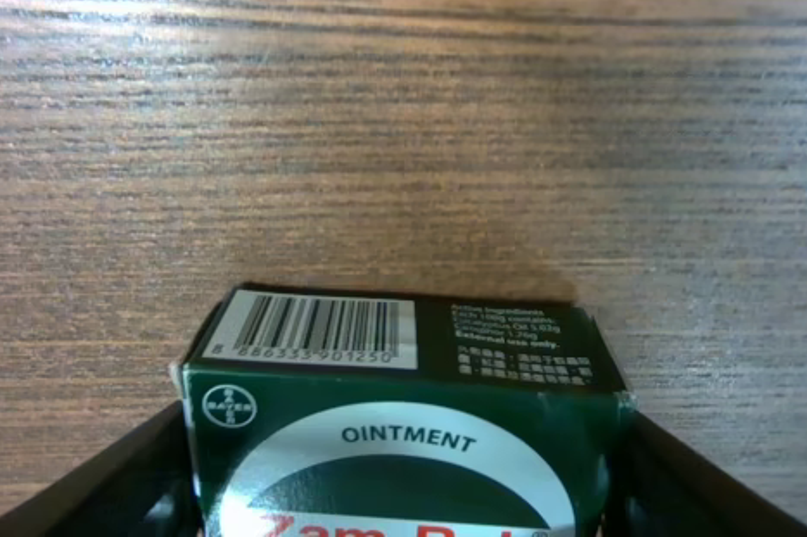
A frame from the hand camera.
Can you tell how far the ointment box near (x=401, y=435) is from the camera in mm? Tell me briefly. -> 75 millimetres.
